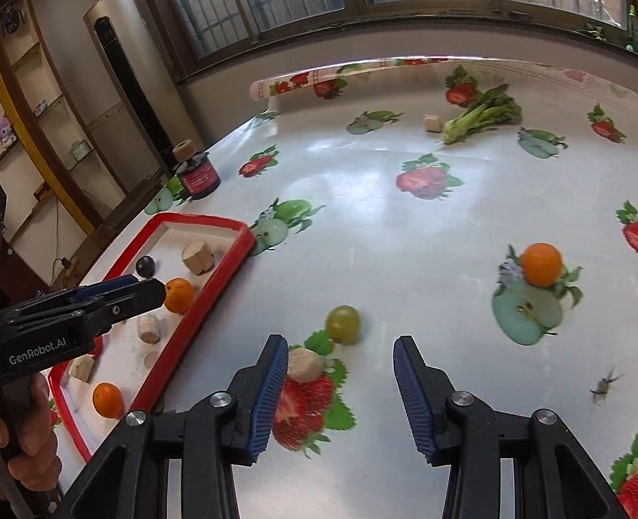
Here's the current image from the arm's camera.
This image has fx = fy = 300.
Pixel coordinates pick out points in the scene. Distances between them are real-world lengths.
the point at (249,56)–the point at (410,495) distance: 184.8 cm.
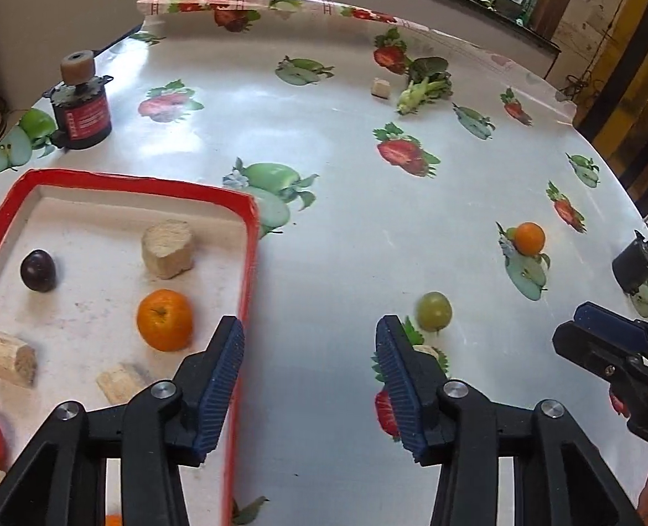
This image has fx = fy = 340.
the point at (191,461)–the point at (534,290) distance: 32.8 cm.
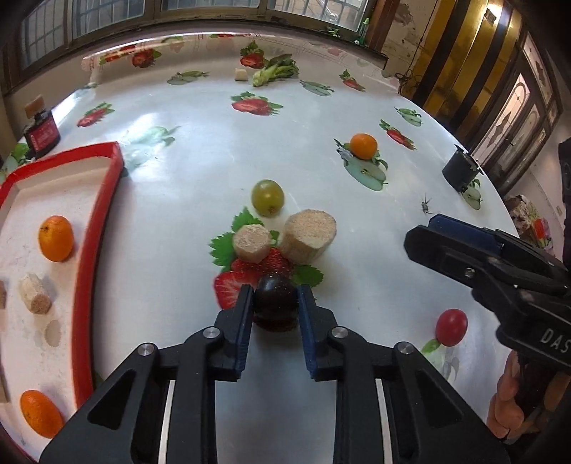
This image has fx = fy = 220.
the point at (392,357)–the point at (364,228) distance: 13.8 cm.
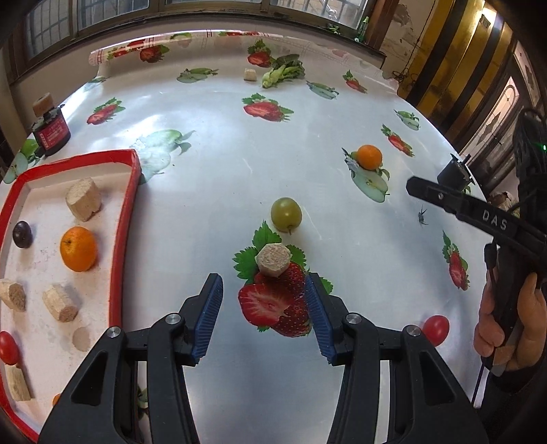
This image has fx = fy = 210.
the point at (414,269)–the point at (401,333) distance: 16.4 cm.
